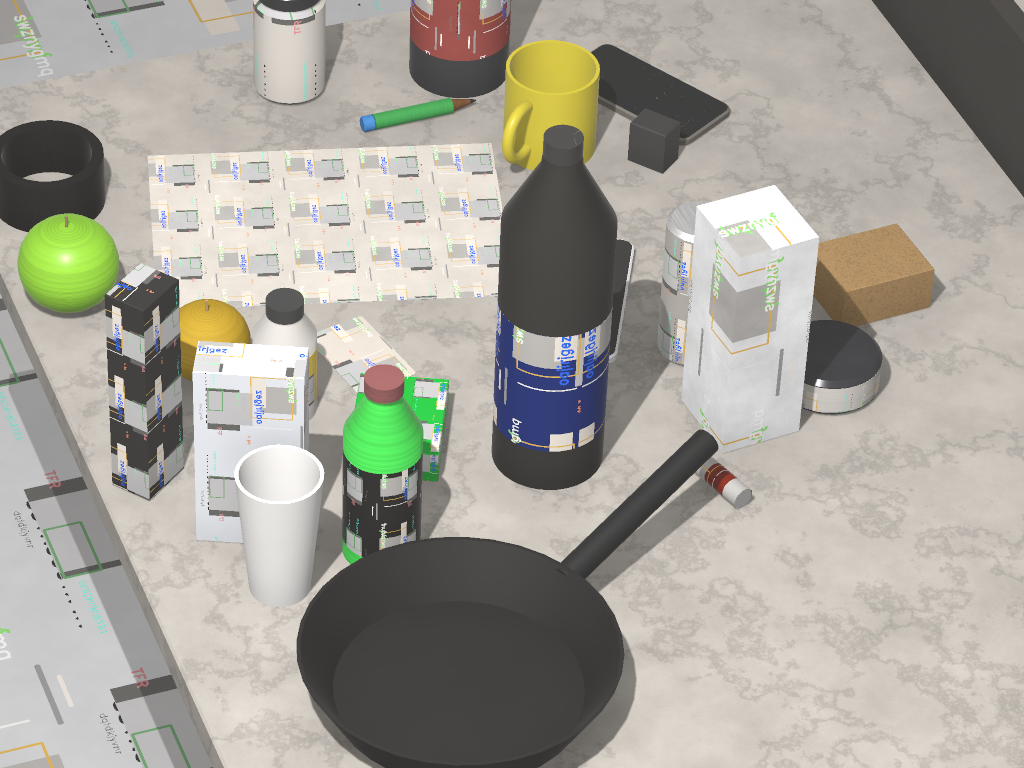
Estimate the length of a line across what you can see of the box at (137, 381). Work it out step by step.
True size ≈ 5.8 cm
Endpoints: (108, 382), (181, 381)
Size in pixels = √((181 - 108)² + (382 - 381)²) = 73 px
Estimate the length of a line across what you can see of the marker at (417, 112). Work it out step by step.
True size ≈ 10.8 cm
Endpoints: (360, 124), (475, 100)
Size in pixels = √((475 - 360)² + (124 - 100)²) = 117 px
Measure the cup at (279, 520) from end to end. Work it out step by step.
True size ≈ 12.4 cm
Endpoints: (279, 445), (279, 606)
Size in pixels = 606 - 445 = 161 px
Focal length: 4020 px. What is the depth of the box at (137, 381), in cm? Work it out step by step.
Distance = focal length · true size / size in pixels = 4020 · 5.8 / 73 = 319.4 cm
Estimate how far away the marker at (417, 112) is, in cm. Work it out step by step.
Distance = focal length · true size / size in pixels = 4020 · 10.8 / 117 = 371.1 cm
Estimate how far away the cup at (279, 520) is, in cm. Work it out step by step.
Distance = focal length · true size / size in pixels = 4020 · 12.4 / 161 = 309.6 cm
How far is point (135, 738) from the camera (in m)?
4.166
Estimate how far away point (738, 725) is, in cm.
295.1
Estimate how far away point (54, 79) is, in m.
3.533
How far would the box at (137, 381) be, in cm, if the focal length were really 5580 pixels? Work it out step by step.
Distance = focal length · true size / size in pixels = 5580 · 5.8 / 73 = 443.3 cm
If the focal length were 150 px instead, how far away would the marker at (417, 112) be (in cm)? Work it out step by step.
Distance = focal length · true size / size in pixels = 150 · 10.8 / 117 = 13.8 cm
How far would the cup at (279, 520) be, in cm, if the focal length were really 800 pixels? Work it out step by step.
Distance = focal length · true size / size in pixels = 800 · 12.4 / 161 = 61.6 cm
